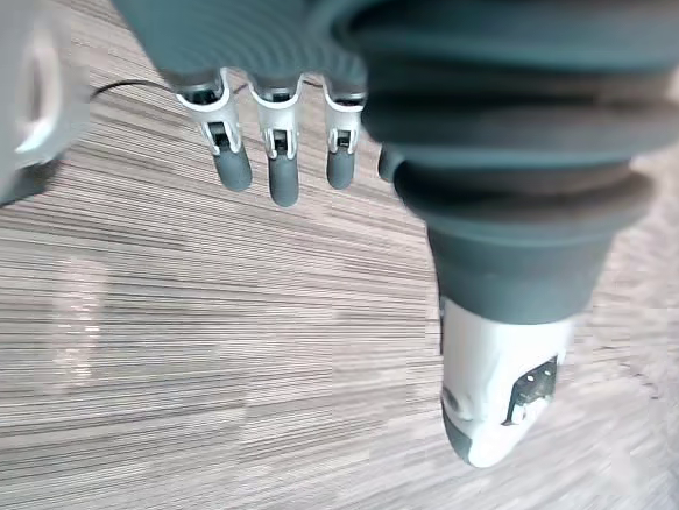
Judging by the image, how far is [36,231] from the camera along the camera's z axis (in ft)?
1.618

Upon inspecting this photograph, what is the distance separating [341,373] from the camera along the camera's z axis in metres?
0.790

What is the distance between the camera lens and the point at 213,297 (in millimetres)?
630

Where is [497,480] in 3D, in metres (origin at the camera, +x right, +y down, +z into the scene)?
(0.523, 0.745, 1.155)

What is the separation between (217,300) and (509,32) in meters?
0.646

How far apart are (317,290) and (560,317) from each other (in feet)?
2.278

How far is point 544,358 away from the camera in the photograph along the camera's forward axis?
0.077 metres

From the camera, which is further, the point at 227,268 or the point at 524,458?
the point at 524,458

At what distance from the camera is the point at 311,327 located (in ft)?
2.445

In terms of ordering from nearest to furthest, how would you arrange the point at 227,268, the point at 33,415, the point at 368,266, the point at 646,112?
the point at 646,112, the point at 33,415, the point at 227,268, the point at 368,266

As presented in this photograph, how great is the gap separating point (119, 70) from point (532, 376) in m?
0.683

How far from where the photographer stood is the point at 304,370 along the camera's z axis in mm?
735

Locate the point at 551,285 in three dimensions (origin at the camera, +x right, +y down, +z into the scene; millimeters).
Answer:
(38, 6, 63)

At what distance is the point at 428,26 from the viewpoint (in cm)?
4.5

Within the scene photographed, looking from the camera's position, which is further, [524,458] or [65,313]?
[524,458]

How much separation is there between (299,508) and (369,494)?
191 millimetres

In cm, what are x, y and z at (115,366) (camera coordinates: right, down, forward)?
(-34.2, 17.0, 54.2)

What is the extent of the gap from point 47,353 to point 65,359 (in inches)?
0.93

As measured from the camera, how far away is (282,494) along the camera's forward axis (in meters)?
0.707

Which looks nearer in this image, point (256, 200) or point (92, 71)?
point (92, 71)

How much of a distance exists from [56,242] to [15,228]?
4.7 centimetres

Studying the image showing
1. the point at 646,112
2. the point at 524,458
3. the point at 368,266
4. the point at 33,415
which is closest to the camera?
the point at 646,112

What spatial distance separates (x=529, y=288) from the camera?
2.48 inches
